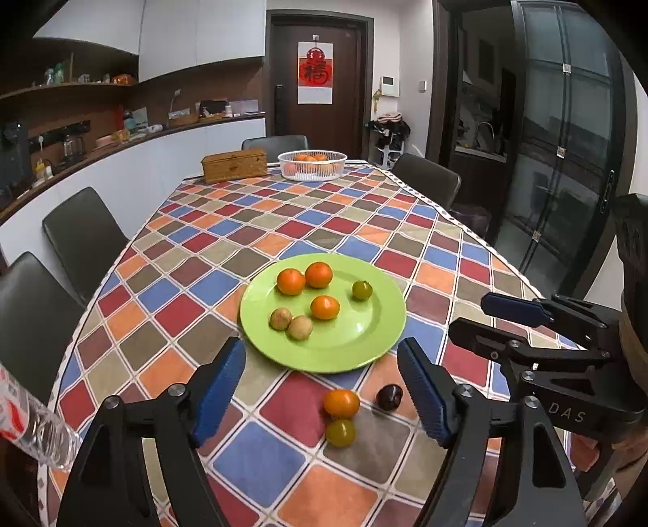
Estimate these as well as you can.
- At the same range, which of the orange tomato seen at <325, 308> or the green plate seen at <367, 328> would return more points to a depth camera?
- The green plate.
- When resizing the outline of the orange fruit seen at <318, 275> to match the green plate seen at <367, 328>, would a scale factor above 1 be an error?
- No.
